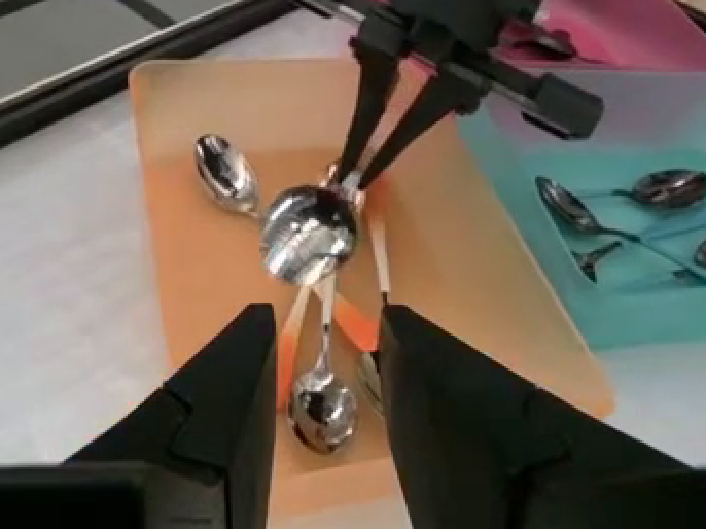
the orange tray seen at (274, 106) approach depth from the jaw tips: 32.5cm
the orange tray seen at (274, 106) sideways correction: left: 0.6cm
